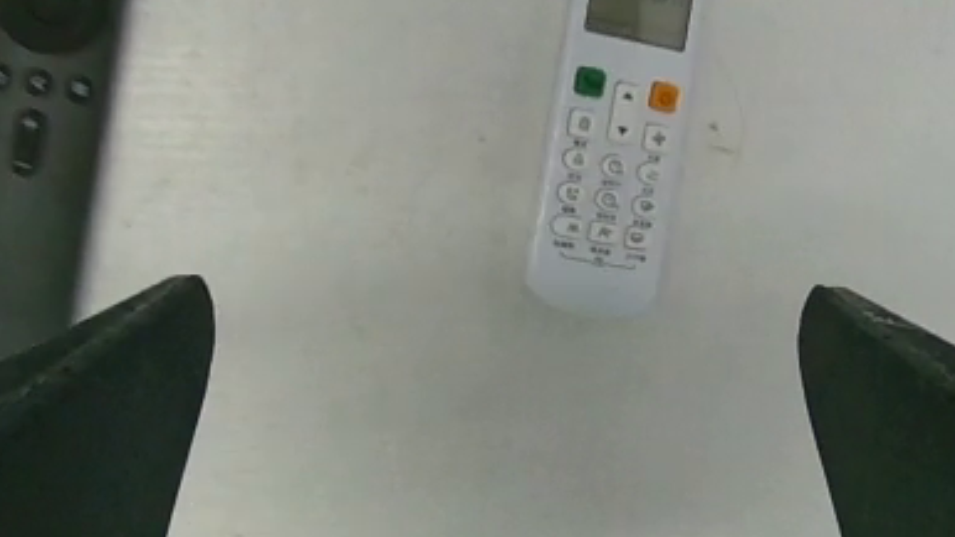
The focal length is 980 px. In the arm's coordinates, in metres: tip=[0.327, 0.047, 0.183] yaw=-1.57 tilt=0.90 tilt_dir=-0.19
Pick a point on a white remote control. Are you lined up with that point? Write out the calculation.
White remote control: pixel (622, 87)
Going straight down, the gripper lands at: (378, 244)
Offset right in the image ≈ 0.084 m
Offset up in the image ≈ 0.055 m
Image right, in the arm's axes = (cos(yaw), sin(yaw)) = (cos(-1.57), sin(-1.57)) = (0.001, -1.000)
Image up, in the arm's axes = (-sin(yaw), cos(yaw)) = (1.000, 0.001)
Move = offset right × image right + offset up × image up = 0.084 × (0.001, -1.000) + 0.055 × (1.000, 0.001) = (0.055, -0.084) m
Goal = tip + move = (0.327, 0.047) + (0.055, -0.084) = (0.382, -0.037) m
Length of the move = √(0.055² + (-0.084)²) = 0.100 m
Lined up (within 0.02 m)? 0.100 ≥ 0.02, so no
